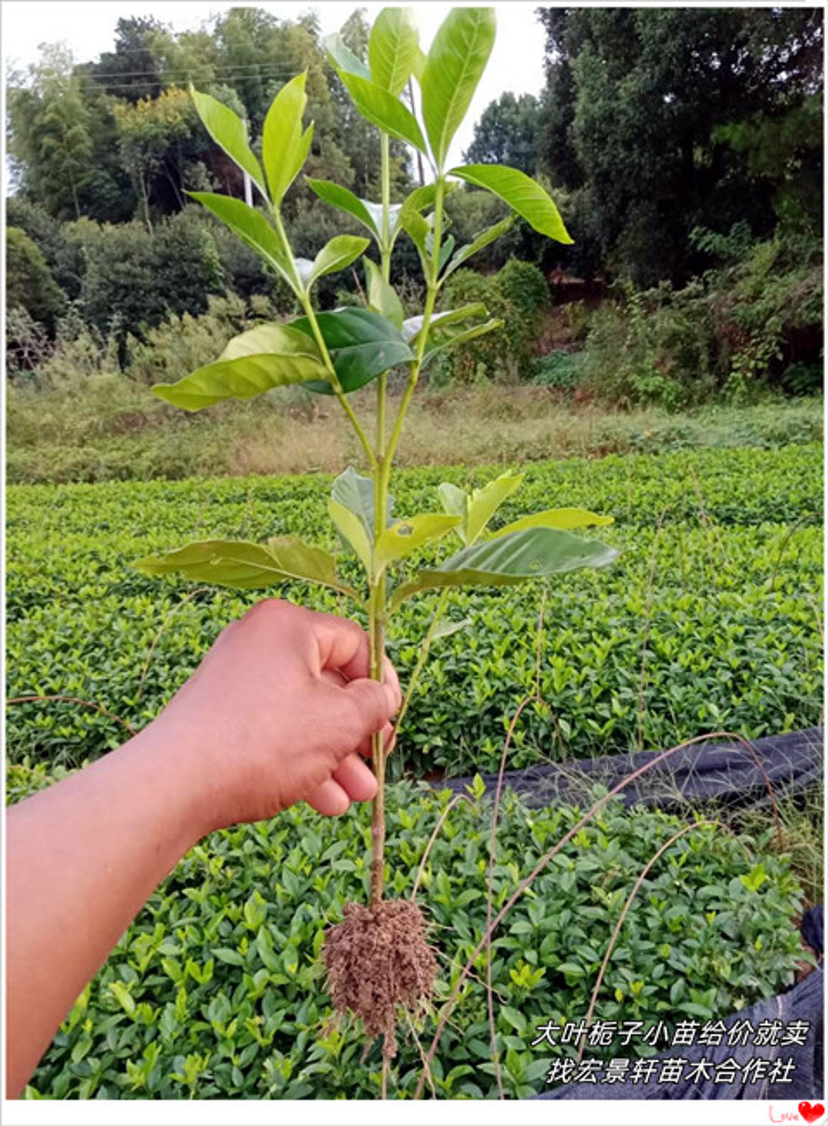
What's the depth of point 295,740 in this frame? 0.503 m.
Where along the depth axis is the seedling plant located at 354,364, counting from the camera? 0.468 m.
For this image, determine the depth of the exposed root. 0.540 m.
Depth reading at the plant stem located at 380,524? 0.496 m.
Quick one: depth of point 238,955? 0.694 m.
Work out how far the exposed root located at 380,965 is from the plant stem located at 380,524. 0.234 m.
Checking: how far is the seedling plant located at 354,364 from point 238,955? 0.429 m.
